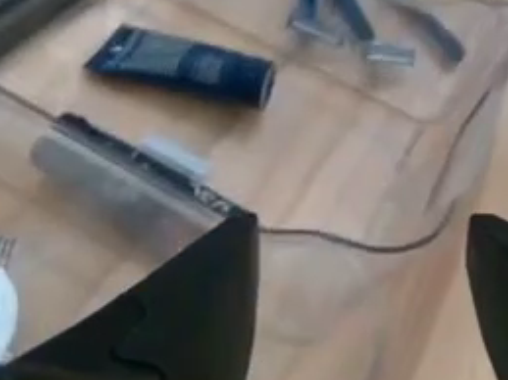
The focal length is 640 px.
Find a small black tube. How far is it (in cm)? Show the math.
Position in the image: (183, 67)
Opposite edges: (176, 89), (187, 39)
Size in the image = sqrt((187 - 176)^2 + (89 - 39)^2) = 51 px
Real size: about 3.0 cm
Distance from the camera = focal length * real size / size in the image = 640 * 3.0 / 51 = 37.6 cm
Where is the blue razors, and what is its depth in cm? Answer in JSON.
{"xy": [350, 2], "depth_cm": 44.4}
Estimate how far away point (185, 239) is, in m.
0.30
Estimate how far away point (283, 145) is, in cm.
36.1
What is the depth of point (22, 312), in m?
0.27
